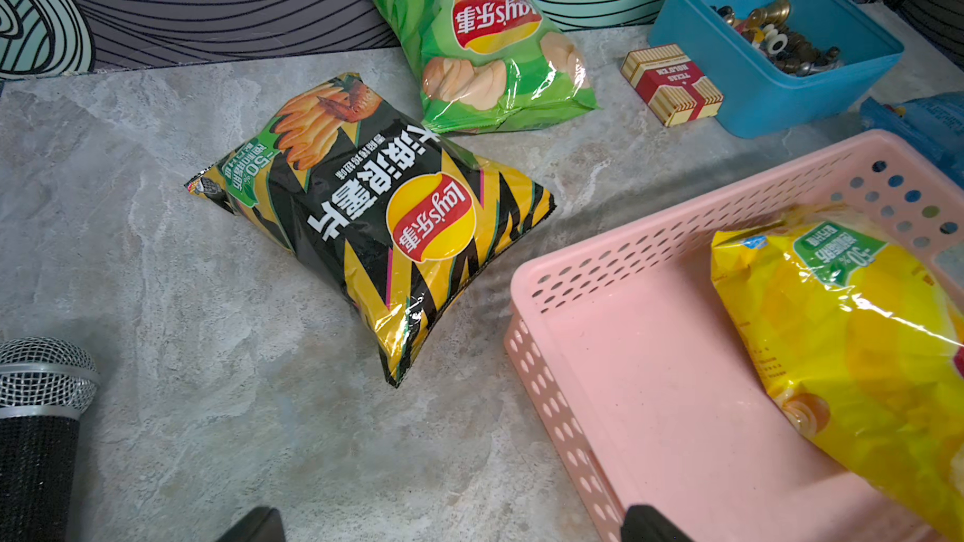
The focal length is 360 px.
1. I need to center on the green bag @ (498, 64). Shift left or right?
right
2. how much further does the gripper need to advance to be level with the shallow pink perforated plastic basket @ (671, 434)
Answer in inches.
4.9 in
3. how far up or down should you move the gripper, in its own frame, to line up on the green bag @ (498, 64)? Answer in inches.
5.2 in up
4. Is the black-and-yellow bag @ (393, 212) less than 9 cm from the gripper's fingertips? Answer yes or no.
no
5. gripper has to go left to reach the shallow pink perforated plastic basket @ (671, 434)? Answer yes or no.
no
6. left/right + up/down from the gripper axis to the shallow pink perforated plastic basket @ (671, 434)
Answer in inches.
6.0 in to the right; 3.4 in down
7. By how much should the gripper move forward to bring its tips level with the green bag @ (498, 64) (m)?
0.286 m
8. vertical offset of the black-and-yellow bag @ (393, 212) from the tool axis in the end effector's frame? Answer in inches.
1.8 in up
